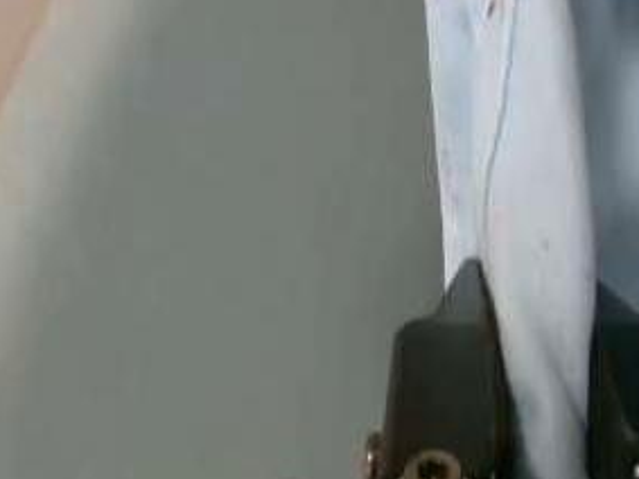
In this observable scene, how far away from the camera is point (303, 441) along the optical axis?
543mm

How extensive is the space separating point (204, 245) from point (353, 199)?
0.335 ft

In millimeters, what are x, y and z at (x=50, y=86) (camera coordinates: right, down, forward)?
(-165, -71, 505)

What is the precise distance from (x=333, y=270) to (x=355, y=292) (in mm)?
19

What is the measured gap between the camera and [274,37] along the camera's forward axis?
53.2cm

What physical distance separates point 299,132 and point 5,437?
0.230 m

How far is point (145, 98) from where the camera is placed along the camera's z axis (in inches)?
19.80

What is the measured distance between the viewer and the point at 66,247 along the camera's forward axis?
47.4cm

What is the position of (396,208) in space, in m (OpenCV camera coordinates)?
(0.054, -0.015, 0.499)

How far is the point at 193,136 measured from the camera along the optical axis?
51.0cm

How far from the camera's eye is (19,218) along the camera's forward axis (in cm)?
47.4

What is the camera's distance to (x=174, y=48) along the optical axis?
0.513 metres

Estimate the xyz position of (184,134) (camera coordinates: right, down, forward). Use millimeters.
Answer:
(-85, -51, 509)

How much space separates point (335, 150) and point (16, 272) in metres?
0.205

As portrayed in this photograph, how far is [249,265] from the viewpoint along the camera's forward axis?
0.518 meters

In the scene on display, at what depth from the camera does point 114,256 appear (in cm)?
48.4

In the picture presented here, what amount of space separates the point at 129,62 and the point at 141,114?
0.027 m

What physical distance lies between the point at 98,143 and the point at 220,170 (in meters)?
0.075
